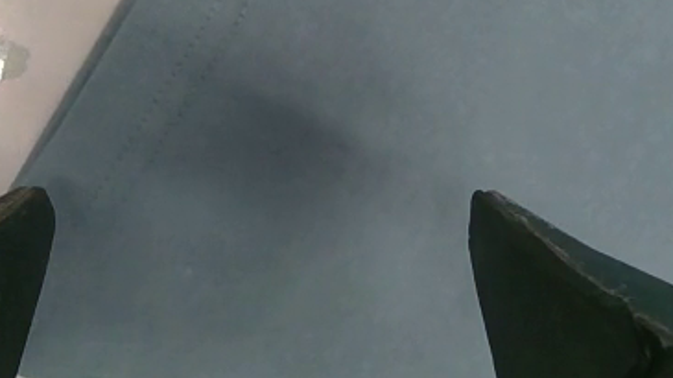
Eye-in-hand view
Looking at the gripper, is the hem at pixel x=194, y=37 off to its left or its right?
Left.
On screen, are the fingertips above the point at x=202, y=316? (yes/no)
Yes.
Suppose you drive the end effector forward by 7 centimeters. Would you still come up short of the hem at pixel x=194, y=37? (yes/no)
No.
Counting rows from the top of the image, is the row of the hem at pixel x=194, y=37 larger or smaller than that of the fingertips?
Smaller.
